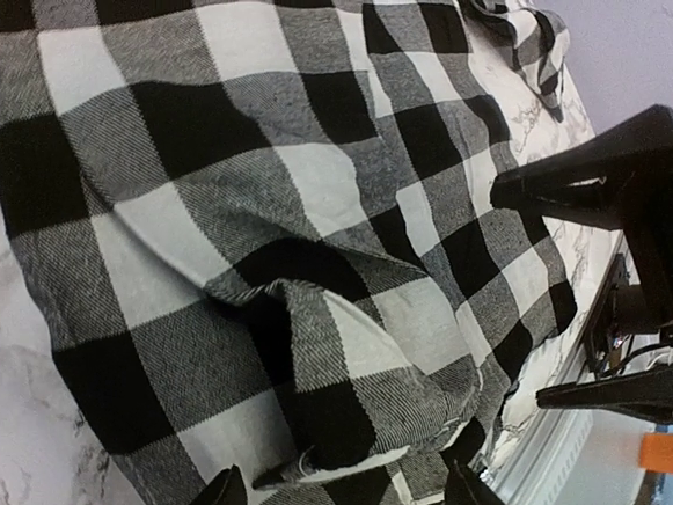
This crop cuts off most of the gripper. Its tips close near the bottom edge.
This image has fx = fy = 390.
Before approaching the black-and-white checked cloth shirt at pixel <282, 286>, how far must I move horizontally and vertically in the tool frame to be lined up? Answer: left 1.8 centimetres and up 4.0 centimetres
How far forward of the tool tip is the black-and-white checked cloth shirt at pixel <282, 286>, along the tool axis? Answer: 3.9 centimetres
